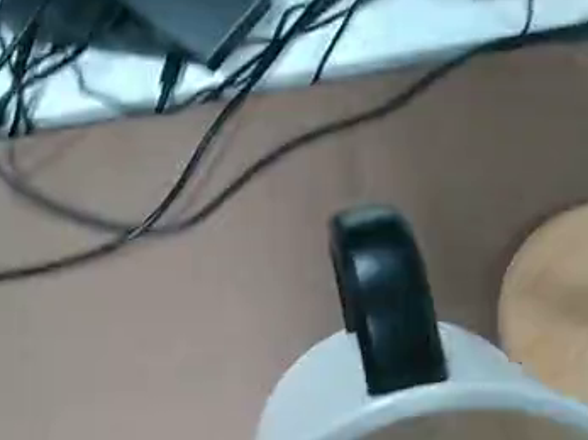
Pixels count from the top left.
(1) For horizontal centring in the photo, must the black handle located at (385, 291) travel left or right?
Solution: left
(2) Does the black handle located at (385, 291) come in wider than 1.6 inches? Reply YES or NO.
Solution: NO
